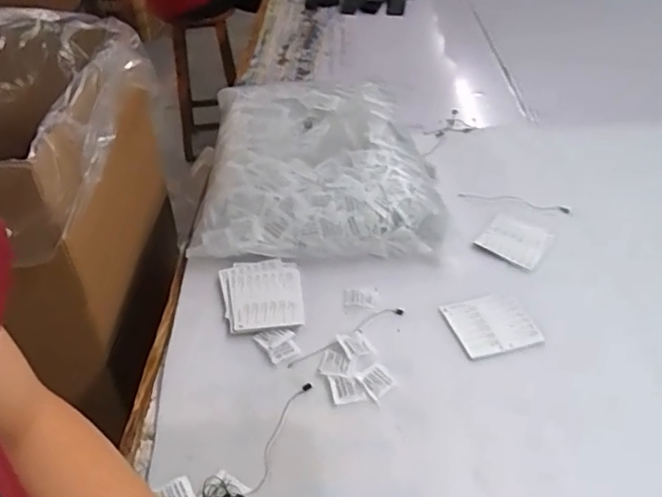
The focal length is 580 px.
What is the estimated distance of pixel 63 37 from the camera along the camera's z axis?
1064mm

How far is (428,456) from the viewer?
0.630 meters

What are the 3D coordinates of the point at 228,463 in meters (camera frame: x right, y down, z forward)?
(-0.106, 0.222, 0.596)

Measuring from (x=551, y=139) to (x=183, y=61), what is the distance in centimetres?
178.5

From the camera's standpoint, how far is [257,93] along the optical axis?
41.19 inches

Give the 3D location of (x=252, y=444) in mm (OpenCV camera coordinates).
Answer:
(-84, 209, 615)

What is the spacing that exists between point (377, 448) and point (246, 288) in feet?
0.919

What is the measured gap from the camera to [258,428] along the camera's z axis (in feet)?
2.061

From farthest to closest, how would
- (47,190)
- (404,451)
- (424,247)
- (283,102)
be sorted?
(283,102) → (424,247) → (47,190) → (404,451)

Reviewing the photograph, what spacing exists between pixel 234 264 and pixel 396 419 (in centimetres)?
31.1

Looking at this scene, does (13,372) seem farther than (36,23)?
No

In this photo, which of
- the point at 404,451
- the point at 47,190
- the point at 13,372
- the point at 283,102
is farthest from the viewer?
the point at 283,102

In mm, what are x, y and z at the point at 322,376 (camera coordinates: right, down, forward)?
(-11, 150, 682)

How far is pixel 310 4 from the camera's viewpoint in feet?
5.934

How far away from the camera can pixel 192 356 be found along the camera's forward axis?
70.4 cm

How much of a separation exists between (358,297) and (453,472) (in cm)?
24.9

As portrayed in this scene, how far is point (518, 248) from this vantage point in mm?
886

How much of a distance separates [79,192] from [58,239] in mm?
73

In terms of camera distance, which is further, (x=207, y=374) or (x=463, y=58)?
(x=463, y=58)

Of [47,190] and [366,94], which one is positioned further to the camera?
[366,94]

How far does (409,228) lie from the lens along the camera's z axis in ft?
2.714

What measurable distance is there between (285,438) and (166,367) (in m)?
0.173

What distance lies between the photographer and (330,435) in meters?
0.630
